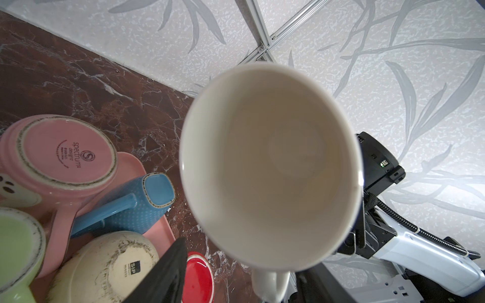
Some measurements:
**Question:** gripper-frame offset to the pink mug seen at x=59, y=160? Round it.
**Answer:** Left by 17 centimeters; up by 1 centimeter; forward by 8 centimeters

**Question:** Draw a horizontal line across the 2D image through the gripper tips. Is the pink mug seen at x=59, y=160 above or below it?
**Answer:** Above

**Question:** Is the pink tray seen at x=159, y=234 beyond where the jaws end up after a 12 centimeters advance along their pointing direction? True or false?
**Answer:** True

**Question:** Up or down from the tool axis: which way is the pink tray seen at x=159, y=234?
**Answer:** Down

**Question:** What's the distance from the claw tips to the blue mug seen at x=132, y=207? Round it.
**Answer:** Approx. 19 centimeters

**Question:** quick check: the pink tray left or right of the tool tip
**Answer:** Left

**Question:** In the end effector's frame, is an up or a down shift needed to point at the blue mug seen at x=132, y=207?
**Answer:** Down

